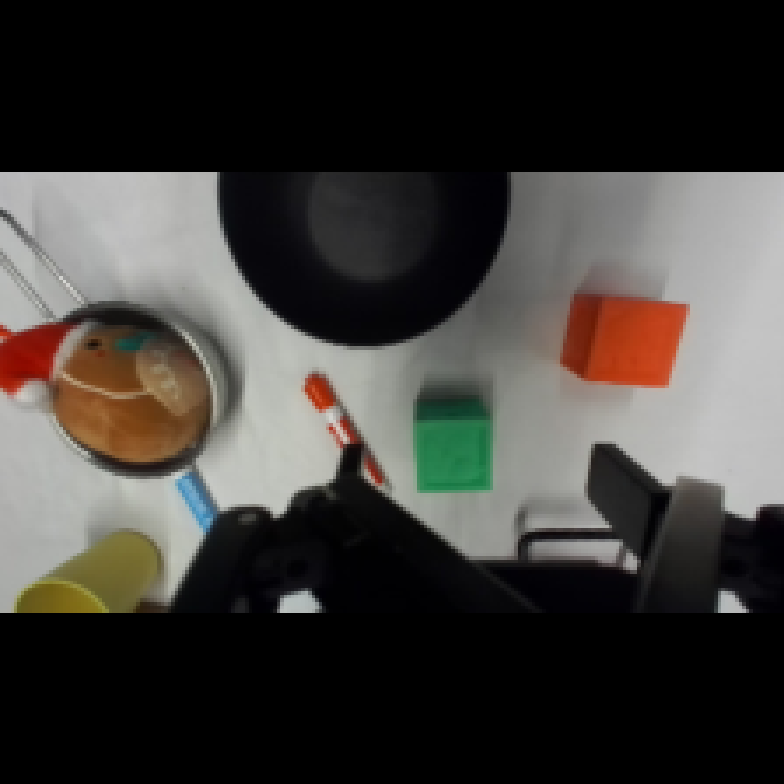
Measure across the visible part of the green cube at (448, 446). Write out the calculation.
Real span ≈ 5.1 cm
Opposite edges: (418, 446), (491, 446)
Span in pixels = 491 - 418 = 73 px
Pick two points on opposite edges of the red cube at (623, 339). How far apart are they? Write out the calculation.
Real span ≈ 5.3 cm
Opposite edges: (616, 382), (630, 299)
Span in pixels = √((630 - 616)² + (382 - 299)²) = 84 px
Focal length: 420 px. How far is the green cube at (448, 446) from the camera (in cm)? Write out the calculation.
Depth = focal length · real span / span in pixels = 420 · 5.1 / 73 = 29.3 cm
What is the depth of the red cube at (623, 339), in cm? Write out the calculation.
Depth = focal length · real span / span in pixels = 420 · 5.3 / 84 = 26.5 cm
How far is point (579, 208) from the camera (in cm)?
30.0
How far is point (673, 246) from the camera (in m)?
0.304
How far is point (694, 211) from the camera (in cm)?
29.7
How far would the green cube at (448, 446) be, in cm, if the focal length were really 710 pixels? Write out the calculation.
Depth = focal length · real span / span in pixels = 710 · 5.1 / 73 = 49.6 cm
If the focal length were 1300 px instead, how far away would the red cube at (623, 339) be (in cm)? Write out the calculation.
Depth = focal length · real span / span in pixels = 1300 · 5.3 / 84 = 82.0 cm
